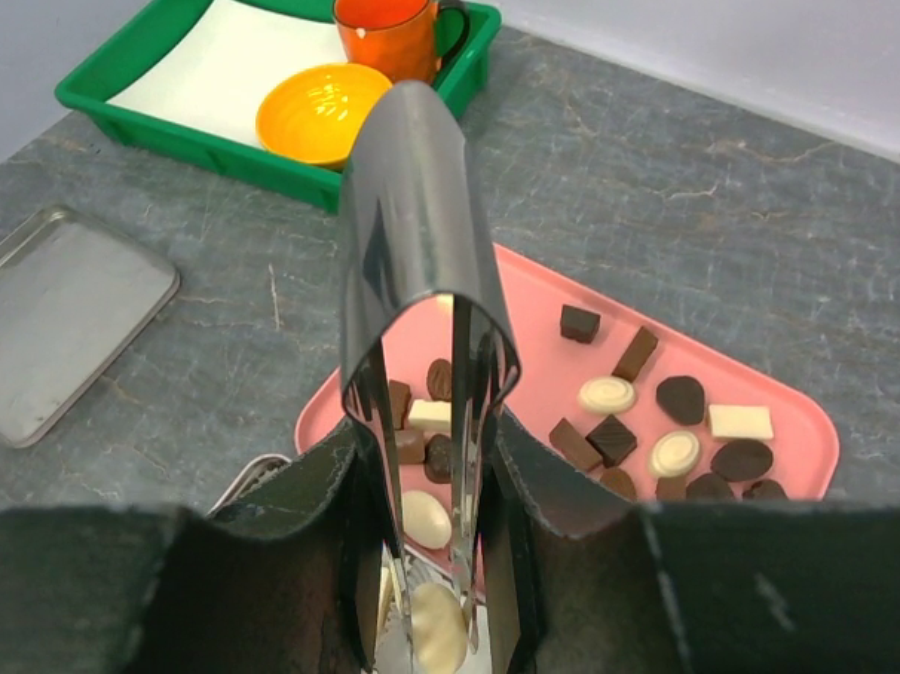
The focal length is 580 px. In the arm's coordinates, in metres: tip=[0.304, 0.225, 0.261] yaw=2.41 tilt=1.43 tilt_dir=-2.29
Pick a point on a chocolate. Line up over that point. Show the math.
Chocolate: pixel (682, 398)
Spot straight below the gripper: (432, 399)
Gap right in the image: about 0.137 m
Gap up in the image: about 0.093 m
Image right, in the arm's axes = (cos(yaw), sin(yaw)) = (cos(2.41), sin(2.41)) = (-0.744, 0.668)
Image up, in the arm's axes = (-sin(yaw), cos(yaw)) = (-0.668, -0.744)
Move = gap right * image right + gap up * image up = 0.137 * (-0.744, 0.668) + 0.093 * (-0.668, -0.744) = (-0.164, 0.022) m
Target = tip + move = (0.304, 0.225) + (-0.164, 0.022) = (0.140, 0.247) m
Length of the move = sqrt((-0.164)^2 + 0.022^2) = 0.165 m
Lined up already (within 0.02 m)? 0.165 >= 0.02, so no
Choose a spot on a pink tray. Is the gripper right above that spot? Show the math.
Pink tray: pixel (559, 365)
Spot straight below the gripper: (432, 399)
Gap right in the image: about 0.061 m
Gap up in the image: about 0.129 m
Image right, in the arm's axes = (cos(yaw), sin(yaw)) = (cos(2.41), sin(2.41)) = (-0.744, 0.668)
Image up, in the arm's axes = (-sin(yaw), cos(yaw)) = (-0.668, -0.744)
Move = gap right * image right + gap up * image up = 0.061 * (-0.744, 0.668) + 0.129 * (-0.668, -0.744) = (-0.132, -0.055) m
Target = tip + move = (0.304, 0.225) + (-0.132, -0.055) = (0.172, 0.170) m
Length of the move = sqrt((-0.132)^2 + (-0.055)^2) = 0.143 m
Lined up (within 0.02 m)? 0.143 >= 0.02, so no
